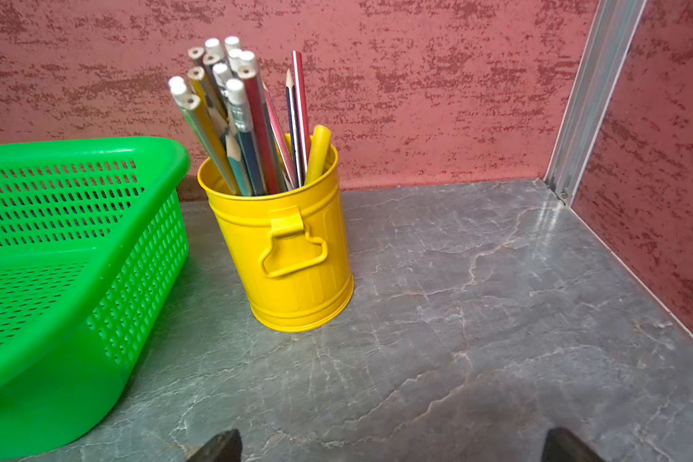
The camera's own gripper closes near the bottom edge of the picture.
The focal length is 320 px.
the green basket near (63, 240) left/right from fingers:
left 33.1 centimeters
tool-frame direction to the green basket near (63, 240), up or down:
down
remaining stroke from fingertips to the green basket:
23.5 centimeters
